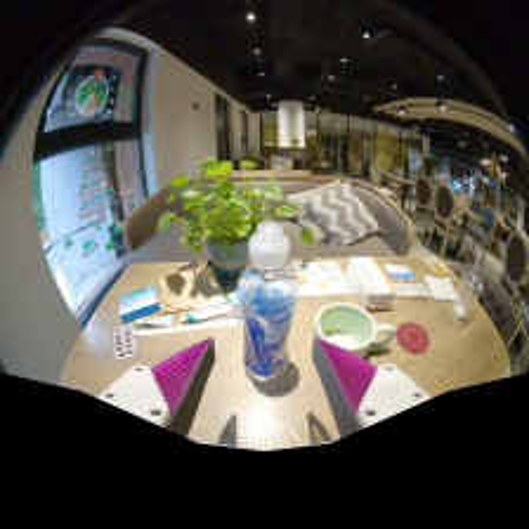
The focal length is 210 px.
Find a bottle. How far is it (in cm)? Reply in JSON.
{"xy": [268, 303], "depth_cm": 20.7}
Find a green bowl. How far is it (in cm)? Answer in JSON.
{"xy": [348, 327], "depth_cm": 34.5}
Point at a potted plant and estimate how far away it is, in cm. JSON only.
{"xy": [225, 220], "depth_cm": 42.7}
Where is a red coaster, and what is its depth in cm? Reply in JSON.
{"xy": [414, 338], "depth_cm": 32.9}
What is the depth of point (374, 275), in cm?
44.9
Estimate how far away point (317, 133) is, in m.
4.911
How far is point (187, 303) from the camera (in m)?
0.442
